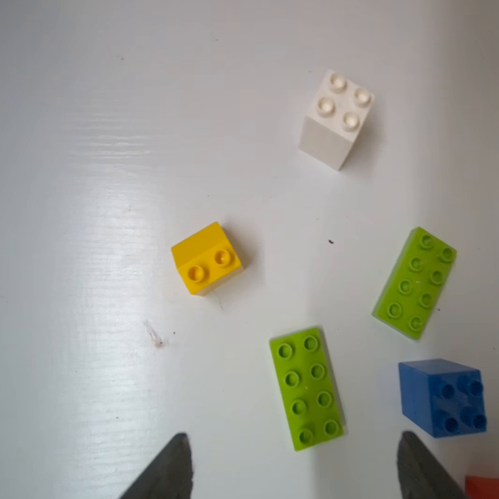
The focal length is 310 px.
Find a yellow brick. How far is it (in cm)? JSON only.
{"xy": [208, 263], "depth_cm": 18.0}
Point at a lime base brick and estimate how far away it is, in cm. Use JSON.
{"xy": [299, 349], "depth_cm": 19.5}
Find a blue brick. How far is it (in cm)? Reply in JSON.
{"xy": [442, 388], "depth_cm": 16.5}
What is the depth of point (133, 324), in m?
0.192
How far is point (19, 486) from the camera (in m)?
0.178
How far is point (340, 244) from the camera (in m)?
0.211
